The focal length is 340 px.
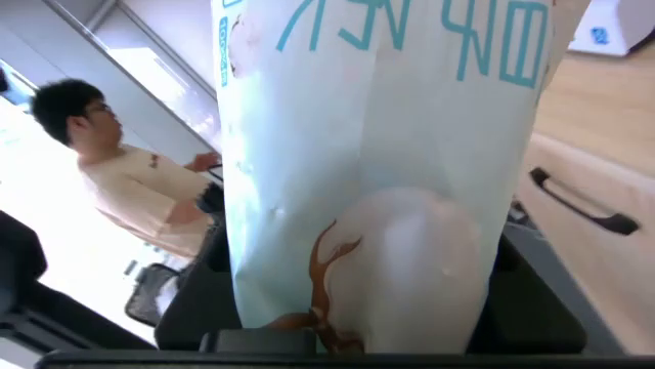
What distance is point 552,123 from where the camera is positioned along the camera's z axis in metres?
0.32

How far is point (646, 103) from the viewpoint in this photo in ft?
0.84

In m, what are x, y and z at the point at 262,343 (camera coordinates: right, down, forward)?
(-0.011, 0.029, 0.061)

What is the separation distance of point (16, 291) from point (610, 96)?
0.53m

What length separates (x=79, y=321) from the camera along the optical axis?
30.8 cm

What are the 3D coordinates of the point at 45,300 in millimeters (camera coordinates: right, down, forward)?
(-251, 102, 299)

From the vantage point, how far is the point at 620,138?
25.2cm

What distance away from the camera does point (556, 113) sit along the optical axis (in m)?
0.32

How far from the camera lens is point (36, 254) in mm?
306

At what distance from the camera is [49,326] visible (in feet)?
0.96

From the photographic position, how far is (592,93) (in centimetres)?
30.3

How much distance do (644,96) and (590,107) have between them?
0.04m

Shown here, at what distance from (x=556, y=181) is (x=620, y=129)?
0.13 meters

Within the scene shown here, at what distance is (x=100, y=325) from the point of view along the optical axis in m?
0.32

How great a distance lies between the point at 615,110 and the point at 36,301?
1.706 feet

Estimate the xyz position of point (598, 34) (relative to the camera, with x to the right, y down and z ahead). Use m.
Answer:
(0.259, -0.145, 0.314)
